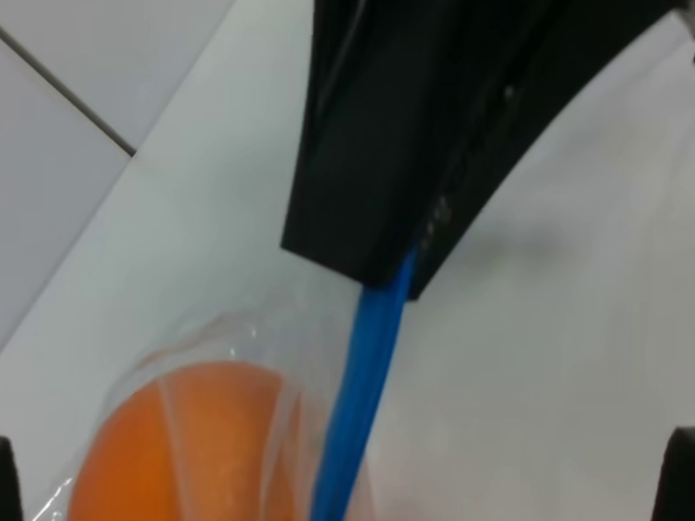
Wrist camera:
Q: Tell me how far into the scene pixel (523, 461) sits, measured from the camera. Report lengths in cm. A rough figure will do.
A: It's roughly 27 centimetres from the lens.
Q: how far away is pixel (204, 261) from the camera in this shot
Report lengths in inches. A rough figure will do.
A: Its depth is about 17 inches.
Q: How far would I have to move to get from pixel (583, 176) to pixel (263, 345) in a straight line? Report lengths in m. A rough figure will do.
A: Somewhere around 0.15 metres.
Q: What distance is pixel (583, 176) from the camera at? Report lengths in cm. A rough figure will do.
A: The camera is 33 centimetres from pixel (583, 176).
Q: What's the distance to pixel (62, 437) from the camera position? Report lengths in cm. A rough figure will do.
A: Depth: 41 centimetres.
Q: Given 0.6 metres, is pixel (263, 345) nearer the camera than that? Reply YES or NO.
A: YES
